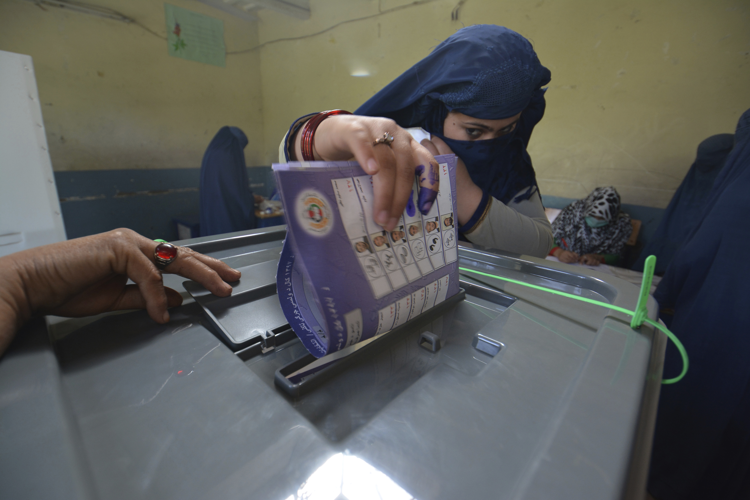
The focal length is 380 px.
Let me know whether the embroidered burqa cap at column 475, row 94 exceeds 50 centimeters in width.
Nope
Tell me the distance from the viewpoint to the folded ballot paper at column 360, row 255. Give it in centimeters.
~30.7 centimeters
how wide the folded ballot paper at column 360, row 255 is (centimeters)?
~15.3 centimeters
